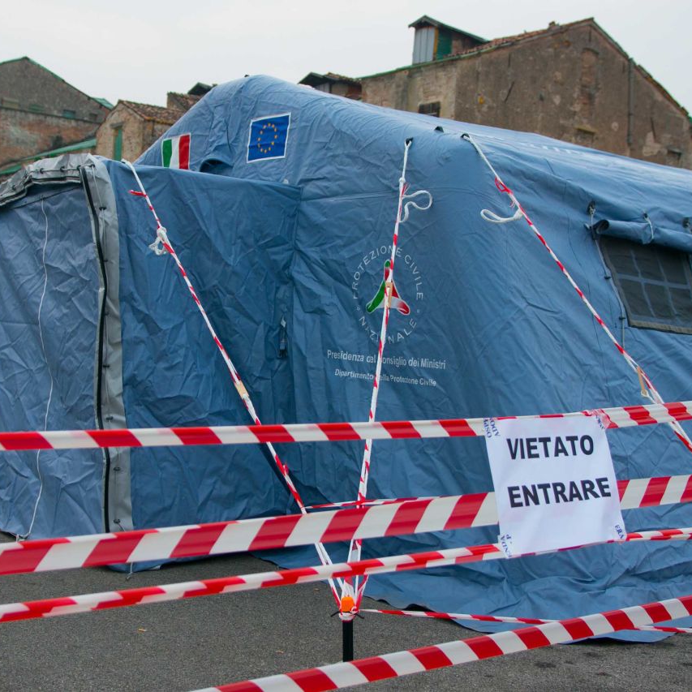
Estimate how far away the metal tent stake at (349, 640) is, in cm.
430.9
